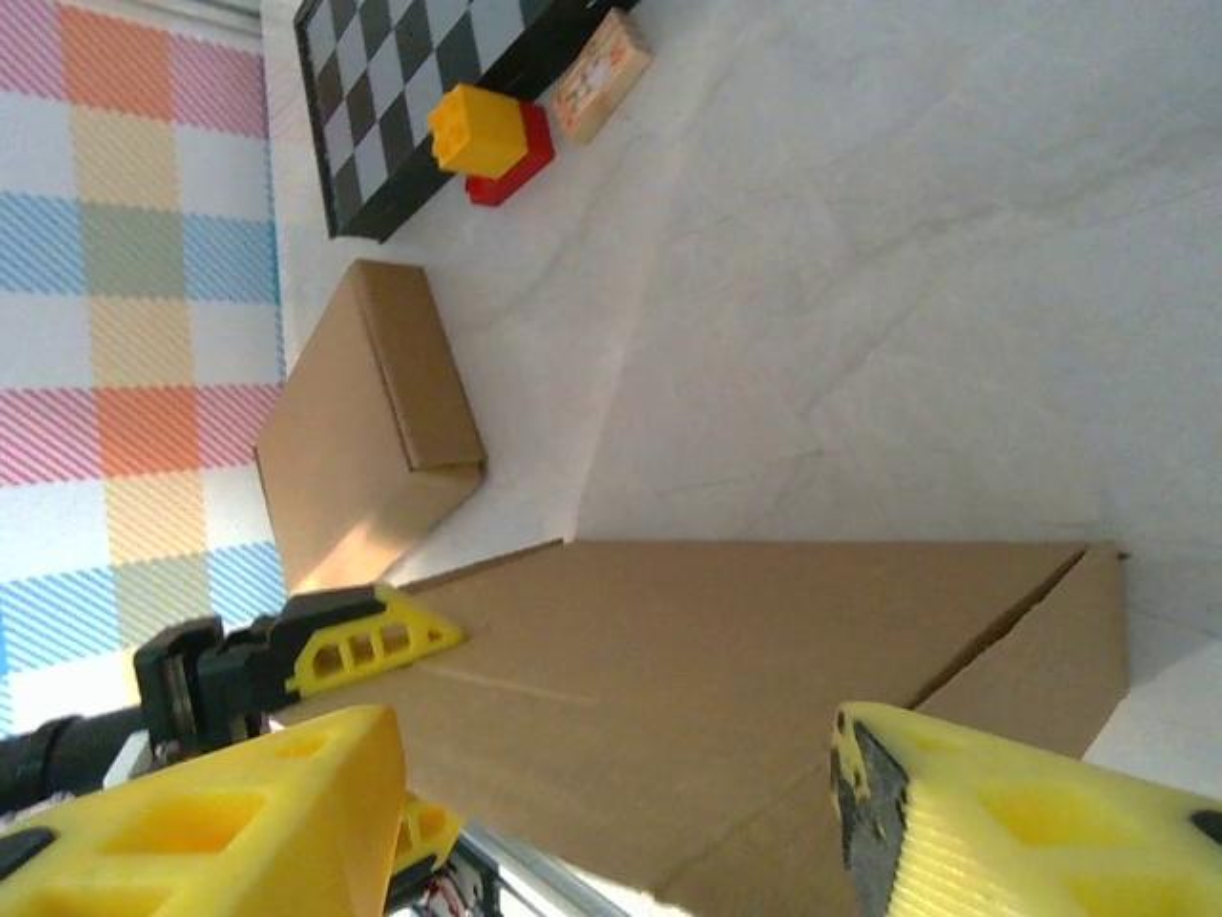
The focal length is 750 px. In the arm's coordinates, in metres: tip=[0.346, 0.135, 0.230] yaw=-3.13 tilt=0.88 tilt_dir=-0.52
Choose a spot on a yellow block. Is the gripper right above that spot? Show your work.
Yellow block: pixel (478, 125)
Going straight down, the gripper lands at: (1095, 534)
Gap right in the image: about -0.273 m
Gap up in the image: about 0.196 m
Image right, in the arm's axes = (cos(yaw), sin(yaw)) = (cos(-3.13), sin(-3.13)) = (-1.000, -0.012)
Image up, in the arm's axes = (-sin(yaw), cos(yaw)) = (0.012, -1.000)
Move = gap right * image right + gap up * image up = -0.273 * (-1.000, -0.012) + 0.196 * (0.012, -1.000) = (0.275, -0.193) m
New position = tip + move = (0.346, 0.135) + (0.275, -0.193) = (0.621, -0.058) m
Length of the move = sqrt(0.275^2 + (-0.193)^2) = 0.336 m
Lined up (within 0.02 m)? 0.336 >= 0.02, so no
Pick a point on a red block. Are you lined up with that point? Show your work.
Red block: pixel (489, 191)
Going straight down, the gripper lands at: (1095, 534)
Gap right in the image: about -0.315 m
Gap up in the image: about 0.178 m
Image right, in the arm's axes = (cos(yaw), sin(yaw)) = (cos(-3.13), sin(-3.13)) = (-1.000, -0.012)
Image up, in the arm's axes = (-sin(yaw), cos(yaw)) = (0.012, -1.000)
Move = gap right * image right + gap up * image up = -0.315 * (-1.000, -0.012) + 0.178 * (0.012, -1.000) = (0.317, -0.174) m
New position = tip + move = (0.346, 0.135) + (0.317, -0.174) = (0.663, -0.039) m
Length of the move = sqrt(0.317^2 + (-0.174)^2) = 0.362 m
Lined up (within 0.02 m)? 0.362 >= 0.02, so no
